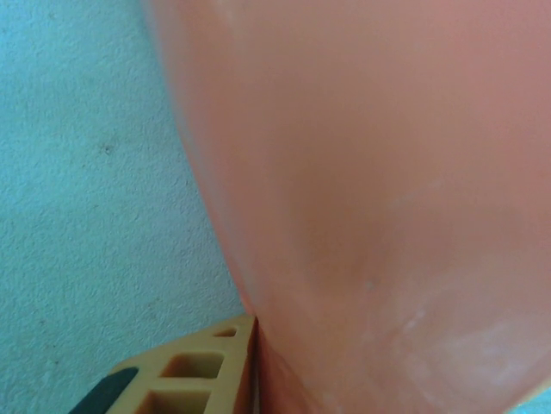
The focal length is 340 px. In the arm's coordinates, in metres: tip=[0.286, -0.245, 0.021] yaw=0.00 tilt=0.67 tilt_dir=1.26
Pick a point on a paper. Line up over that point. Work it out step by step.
Paper: at (362, 216)
Where the gripper would land: (274, 327)
Offset right in the picture ≈ 0.026 m
Offset up in the picture ≈ 0.032 m
Picture right, in the arm's axes = (cos(yaw), sin(yaw)) = (cos(0.00), sin(0.00)) = (1.000, 0.000)
Picture up, in the arm's axes = (-sin(yaw), cos(yaw)) = (0.000, 1.000)
Move = offset right × picture right + offset up × picture up = 0.026 × (1.000, 0.000) + 0.032 × (0.000, 1.000) = (0.026, 0.032) m
Goal = tip + move = (0.286, -0.245) + (0.026, 0.032) = (0.312, -0.213) m
Distance to move = √(0.026² + 0.032²) = 0.041 m
Lined up before the move (within 0.02 m)? 0.041 ≥ 0.02, so no
